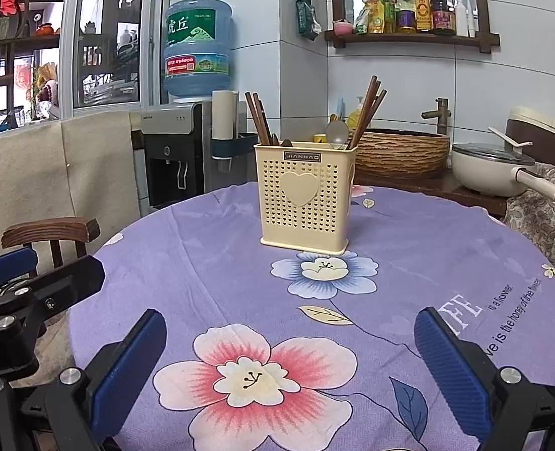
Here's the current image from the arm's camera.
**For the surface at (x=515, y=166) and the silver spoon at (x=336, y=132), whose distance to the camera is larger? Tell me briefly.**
The surface at (x=515, y=166) lies farther out.

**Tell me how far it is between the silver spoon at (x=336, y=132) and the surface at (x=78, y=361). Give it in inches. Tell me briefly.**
Roughly 17.5 inches in a straight line.

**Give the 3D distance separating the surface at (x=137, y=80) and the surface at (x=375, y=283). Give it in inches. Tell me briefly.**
Just about 49.6 inches.

